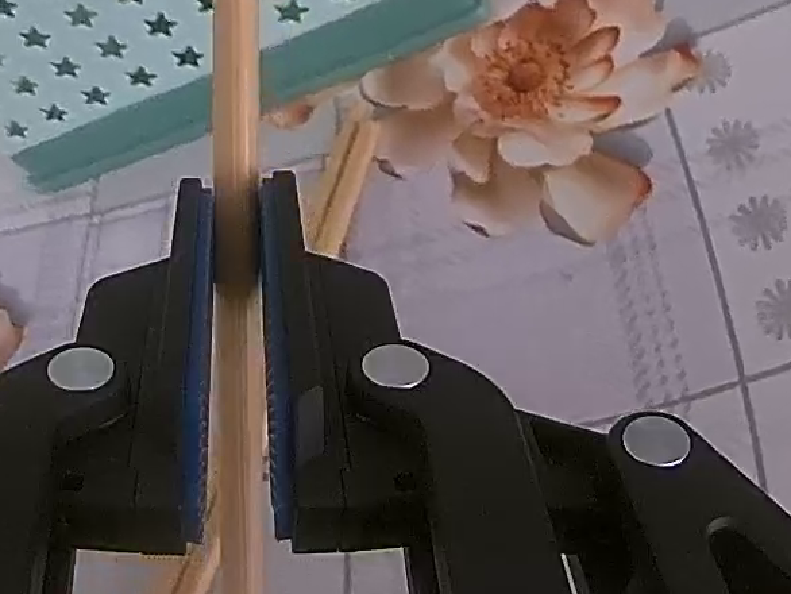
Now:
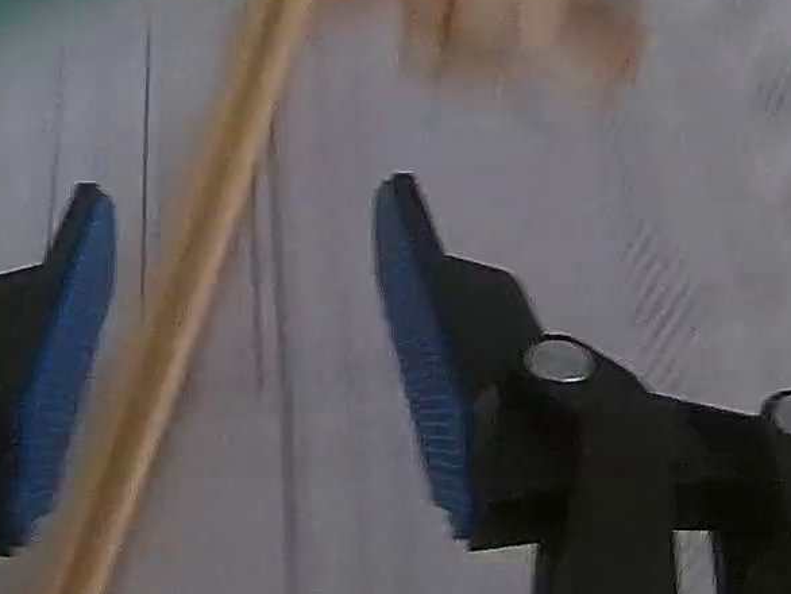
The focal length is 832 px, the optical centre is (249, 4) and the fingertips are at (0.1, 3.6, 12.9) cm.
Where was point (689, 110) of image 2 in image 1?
[688, 236]
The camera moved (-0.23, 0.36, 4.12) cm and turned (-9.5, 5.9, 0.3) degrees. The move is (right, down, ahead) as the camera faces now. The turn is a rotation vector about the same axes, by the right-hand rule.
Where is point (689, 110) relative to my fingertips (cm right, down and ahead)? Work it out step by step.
In image 1: (688, 236)
Lens distortion: too large to triangulate
Depth ≈ 15.7 cm
Right of the camera ≈ 9.3 cm
Down from the camera ≈ 2.2 cm
Offset = (right, down, depth) - fingertips = (9.3, 2.2, 15.7) - (0.1, 3.6, 12.9) = (9.2, -1.4, 2.8) cm
Between the fingers? no
